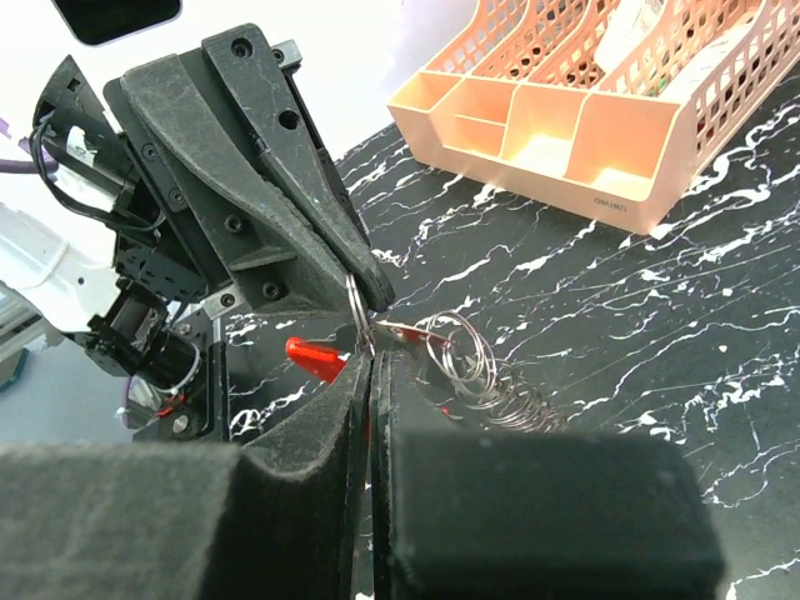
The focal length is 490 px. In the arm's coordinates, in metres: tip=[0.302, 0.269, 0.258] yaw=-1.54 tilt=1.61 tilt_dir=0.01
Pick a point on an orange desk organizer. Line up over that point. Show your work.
Orange desk organizer: pixel (513, 109)
Going straight down, the gripper lands at: (542, 558)
Error right in the image ≈ 0.070 m (measured in the arm's xy plane; from this camera angle, the point appears left of the landing spot)
Error up in the image ≈ 0.376 m
Image right, in the arm's axes = (cos(yaw), sin(yaw)) = (cos(-1.54), sin(-1.54)) = (0.031, -1.000)
Image up, in the arm's axes = (-sin(yaw), cos(yaw)) = (1.000, 0.031)
Move = error right × image right + error up × image up = 0.070 × (0.031, -1.000) + 0.376 × (1.000, 0.031) = (0.378, -0.058) m
New position = tip + move = (0.302, 0.269) + (0.378, -0.058) = (0.680, 0.211) m
Length of the move = √(0.378² + (-0.058)²) = 0.382 m
Lined up before the move (within 0.02 m)? 0.382 ≥ 0.02, so no
